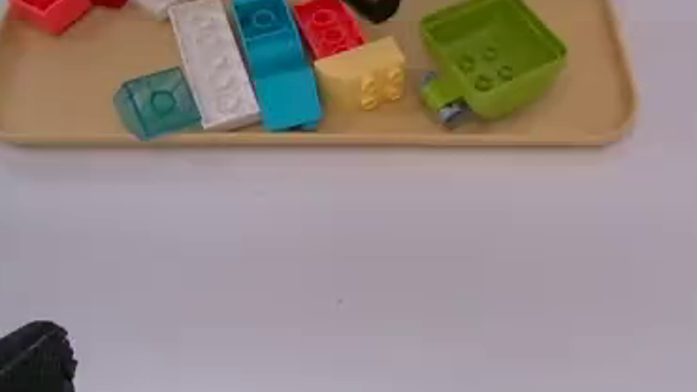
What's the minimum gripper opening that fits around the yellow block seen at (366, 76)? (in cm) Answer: 4.7cm
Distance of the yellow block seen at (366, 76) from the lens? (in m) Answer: 0.408m
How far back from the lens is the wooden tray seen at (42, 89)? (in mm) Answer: 426mm
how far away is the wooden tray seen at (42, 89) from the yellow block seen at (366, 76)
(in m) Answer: 0.191m
